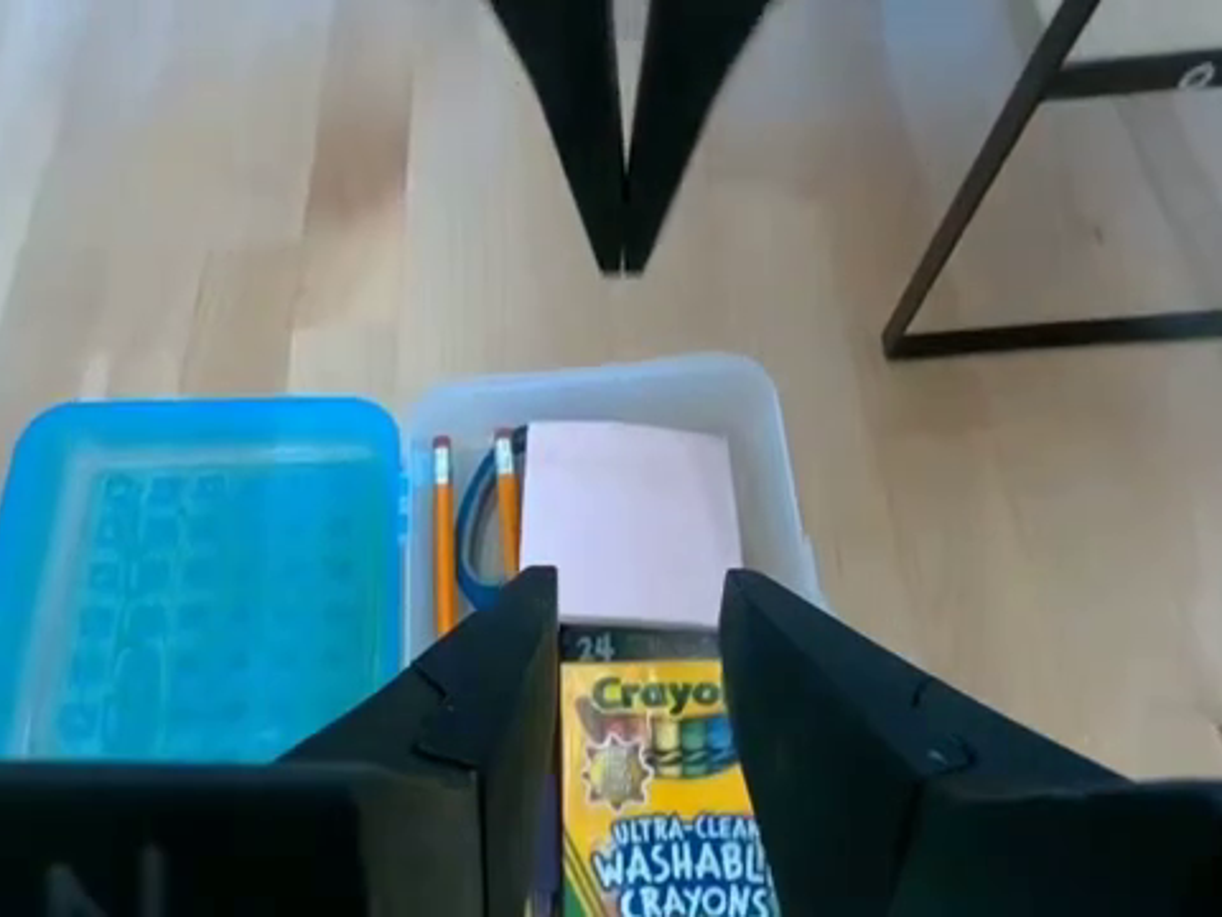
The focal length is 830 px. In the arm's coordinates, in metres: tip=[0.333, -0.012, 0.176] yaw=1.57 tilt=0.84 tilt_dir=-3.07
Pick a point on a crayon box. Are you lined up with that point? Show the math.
Crayon box: at (655, 762)
Where the gripper would land if lowered straight down: (645, 770)
Offset right in the image ~ 0.003 m
Offset up in the image ~ 0.002 m
Image right, in the arm's axes = (cos(yaw), sin(yaw)) = (cos(1.57), sin(1.57)) = (0.001, 1.000)
Image up, in the arm's axes = (-sin(yaw), cos(yaw)) = (-1.000, 0.001)
Move = offset right * image right + offset up * image up = 0.003 * (0.001, 1.000) + 0.002 * (-1.000, 0.001) = (-0.002, 0.003) m
Target = tip + move = (0.333, -0.012) + (-0.002, 0.003) = (0.331, -0.009) m
Distance to move = sqrt((-0.002)**2 + 0.003**2) = 0.004 m
Lined up (within 0.02 m)? 0.004 < 0.02, so yes
